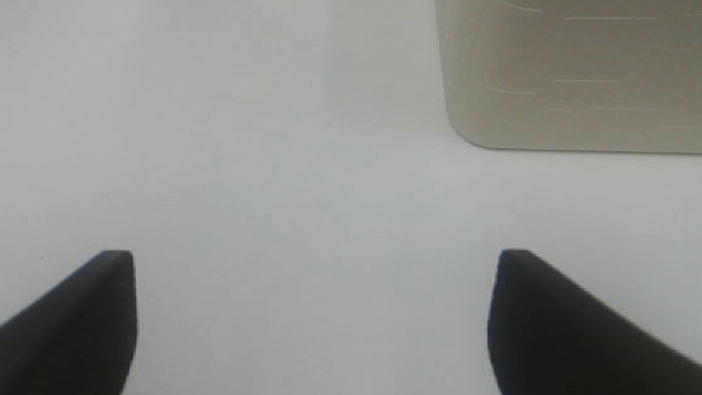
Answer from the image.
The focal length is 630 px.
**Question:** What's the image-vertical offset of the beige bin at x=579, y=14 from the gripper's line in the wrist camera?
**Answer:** Up: 0.4 in.

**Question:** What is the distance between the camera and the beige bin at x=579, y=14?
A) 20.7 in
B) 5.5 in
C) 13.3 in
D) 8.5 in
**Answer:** C) 13.3 in

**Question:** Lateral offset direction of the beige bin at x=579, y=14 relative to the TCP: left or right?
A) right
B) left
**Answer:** A) right

